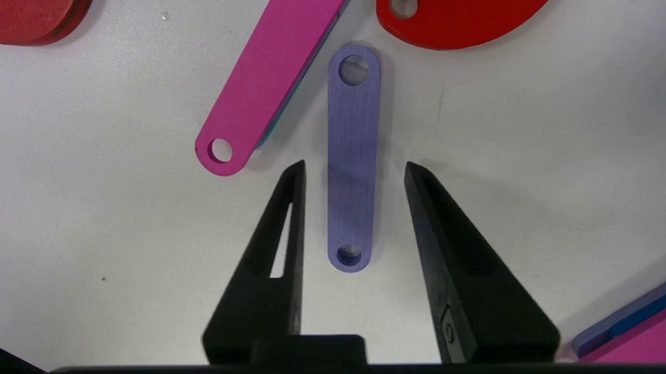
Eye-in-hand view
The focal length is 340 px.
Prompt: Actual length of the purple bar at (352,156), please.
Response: 3.5 inches

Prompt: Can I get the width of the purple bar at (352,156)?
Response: 0.7 inches

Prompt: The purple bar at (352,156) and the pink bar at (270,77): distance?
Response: 1.6 inches

